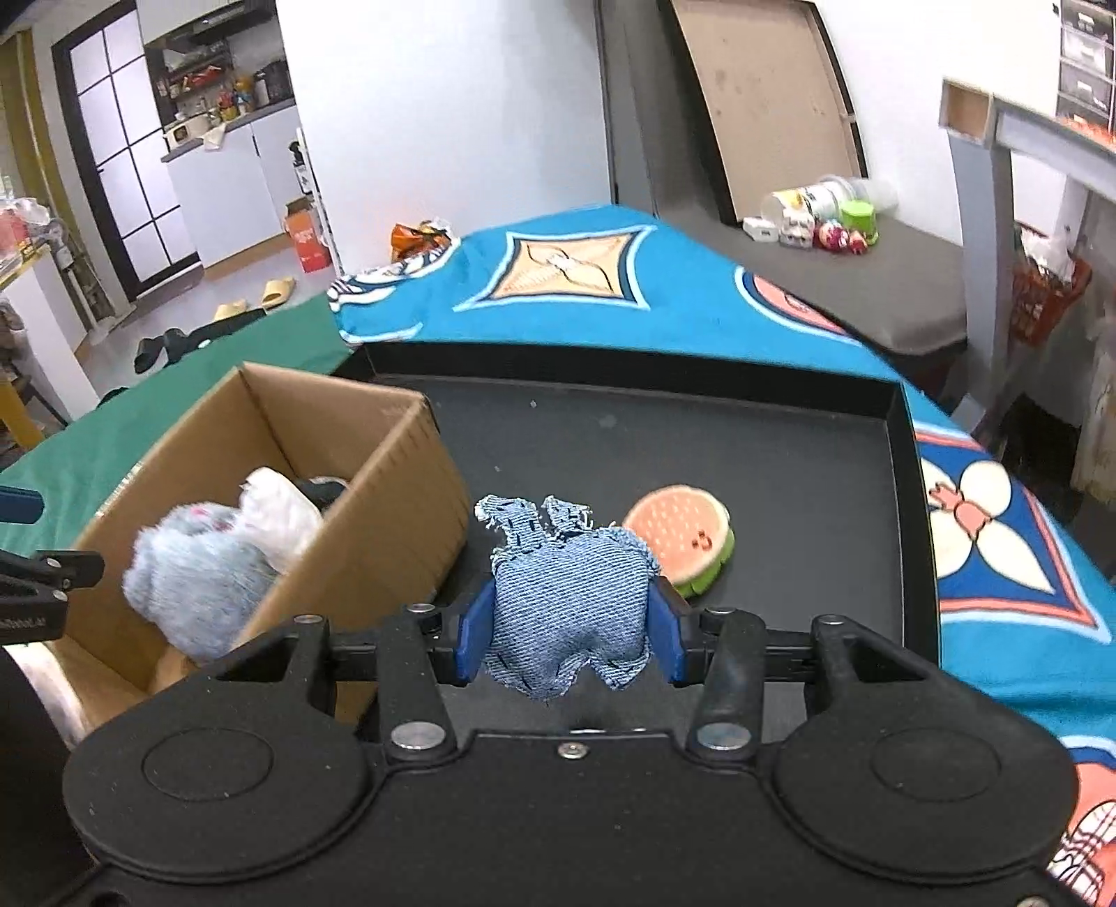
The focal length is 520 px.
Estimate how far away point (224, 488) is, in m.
0.271
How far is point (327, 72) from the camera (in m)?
1.039
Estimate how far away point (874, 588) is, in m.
0.230
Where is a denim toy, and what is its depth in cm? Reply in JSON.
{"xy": [569, 599], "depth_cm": 12.5}
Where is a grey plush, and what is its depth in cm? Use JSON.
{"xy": [195, 579], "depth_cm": 19.4}
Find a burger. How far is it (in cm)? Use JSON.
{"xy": [688, 534], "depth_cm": 23.6}
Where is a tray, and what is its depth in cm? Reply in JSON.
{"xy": [801, 475], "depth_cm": 28.7}
